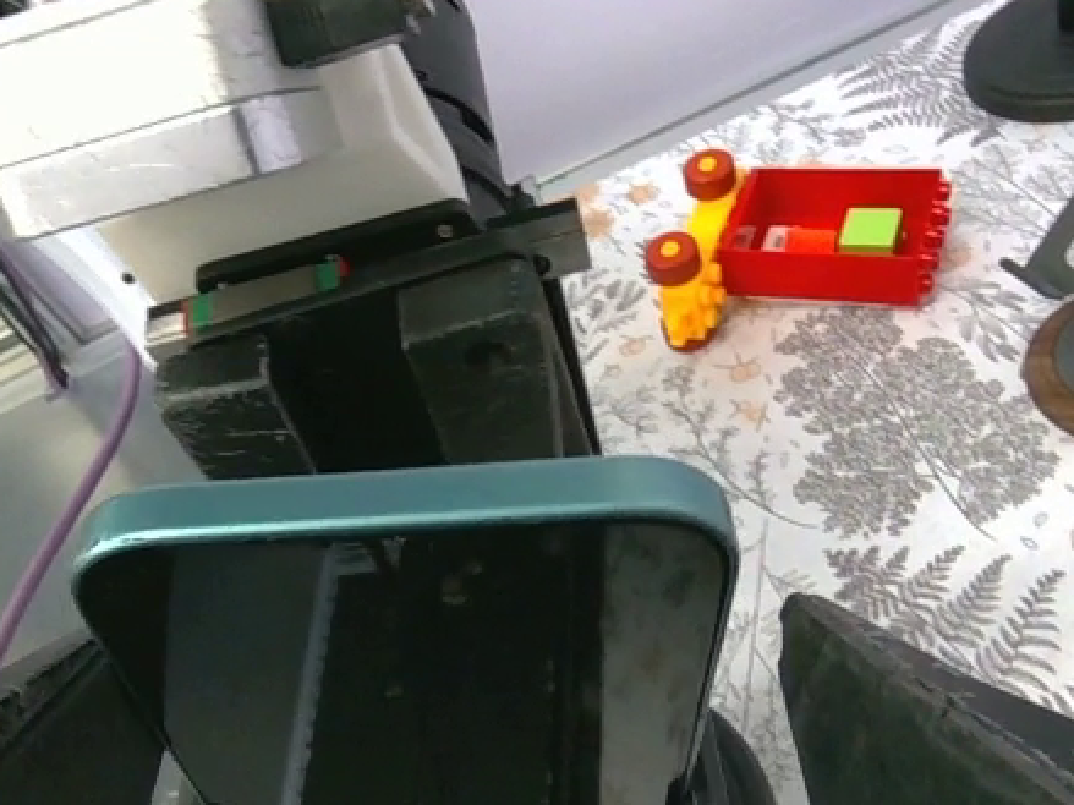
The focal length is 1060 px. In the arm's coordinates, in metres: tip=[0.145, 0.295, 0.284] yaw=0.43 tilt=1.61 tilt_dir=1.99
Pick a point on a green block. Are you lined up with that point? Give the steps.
Green block: pixel (872, 226)
Spot straight below the gripper: below the picture
Offset right in the picture ≈ 0.103 m
Offset up in the picture ≈ 0.357 m
Picture right, in the arm's axes = (cos(yaw), sin(yaw)) = (cos(0.43), sin(0.43)) = (0.909, 0.417)
Picture up, in the arm's axes = (-sin(yaw), cos(yaw)) = (-0.417, 0.909)
Move = offset right * picture right + offset up * picture up = 0.103 * (0.909, 0.417) + 0.357 * (-0.417, 0.909) = (-0.055, 0.367) m
New position = tip + move = (0.145, 0.295) + (-0.055, 0.367) = (0.090, 0.662) m
Length of the move = sqrt((-0.055)^2 + 0.367^2) = 0.371 m
Lined up (within 0.02 m)? 0.371 >= 0.02, so no
